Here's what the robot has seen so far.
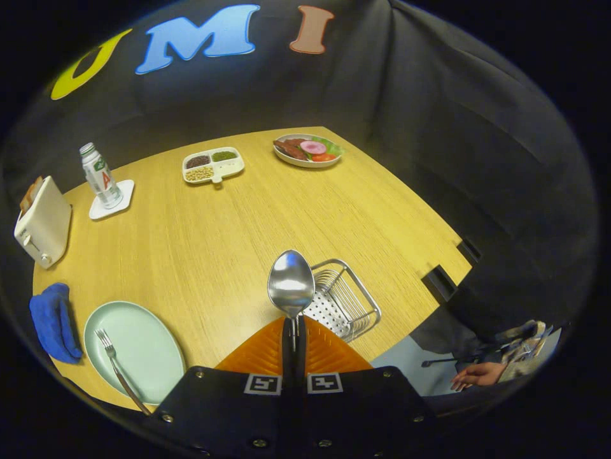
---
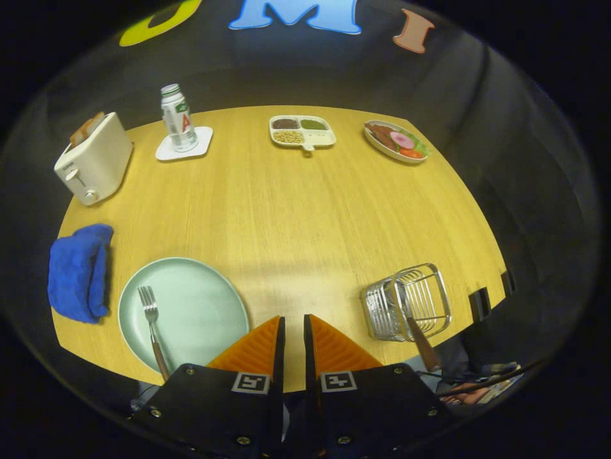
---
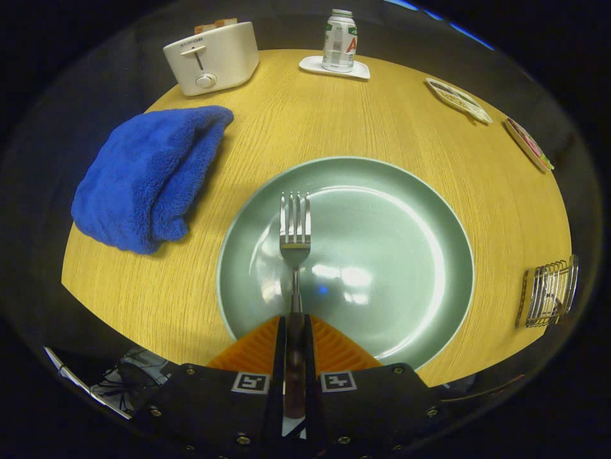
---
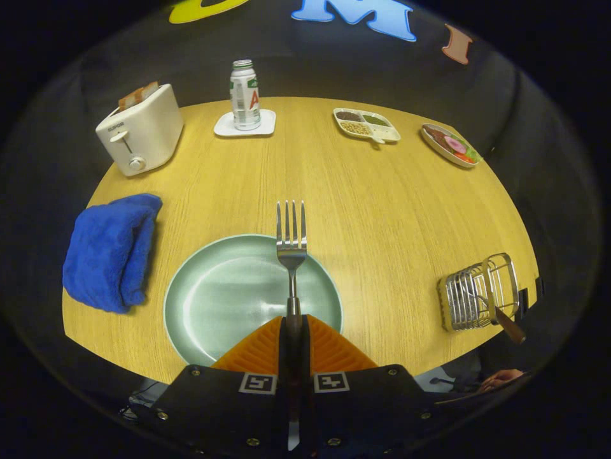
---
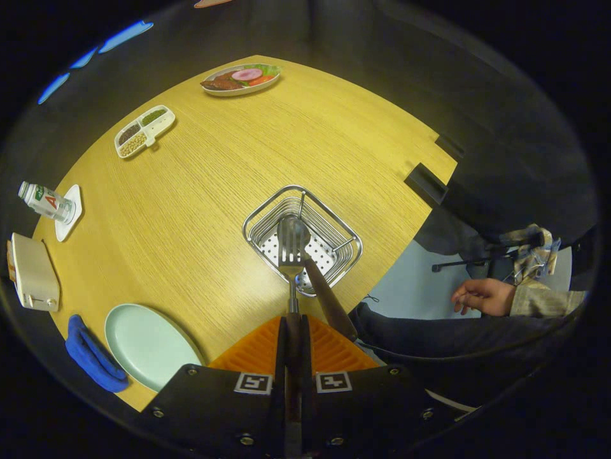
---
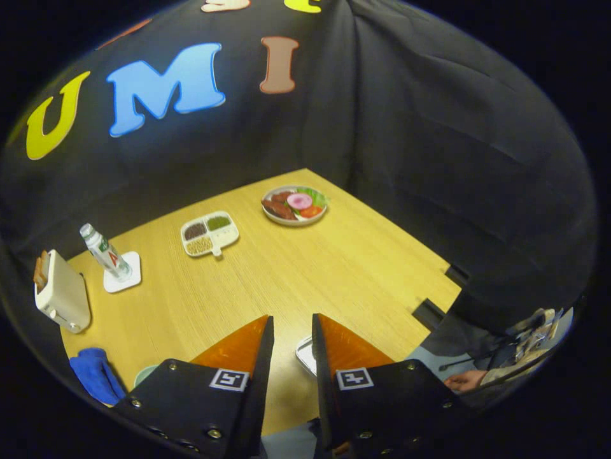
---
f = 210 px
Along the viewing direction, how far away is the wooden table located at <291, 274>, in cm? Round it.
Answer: 45 cm
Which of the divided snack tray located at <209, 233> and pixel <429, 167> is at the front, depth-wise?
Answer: the divided snack tray located at <209, 233>
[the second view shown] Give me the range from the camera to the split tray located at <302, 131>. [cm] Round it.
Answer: 46 cm
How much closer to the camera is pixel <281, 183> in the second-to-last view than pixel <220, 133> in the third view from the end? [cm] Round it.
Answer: 7 cm
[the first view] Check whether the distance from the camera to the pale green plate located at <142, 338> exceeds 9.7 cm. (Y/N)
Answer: Y
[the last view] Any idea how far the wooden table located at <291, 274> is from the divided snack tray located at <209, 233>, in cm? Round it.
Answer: 26 cm
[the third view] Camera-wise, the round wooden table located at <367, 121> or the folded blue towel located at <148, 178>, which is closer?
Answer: the folded blue towel
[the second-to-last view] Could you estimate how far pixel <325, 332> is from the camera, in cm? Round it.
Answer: 11 cm
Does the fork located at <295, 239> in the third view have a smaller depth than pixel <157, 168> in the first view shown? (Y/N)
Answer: Y
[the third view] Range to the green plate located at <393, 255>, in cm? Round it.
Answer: 16 cm
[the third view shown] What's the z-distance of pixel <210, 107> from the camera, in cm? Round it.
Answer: 15 cm
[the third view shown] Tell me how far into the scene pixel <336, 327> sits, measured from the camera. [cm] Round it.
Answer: 14 cm
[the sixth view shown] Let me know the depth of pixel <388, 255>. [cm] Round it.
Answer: 51 cm
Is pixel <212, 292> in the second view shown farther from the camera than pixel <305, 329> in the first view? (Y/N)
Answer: Y
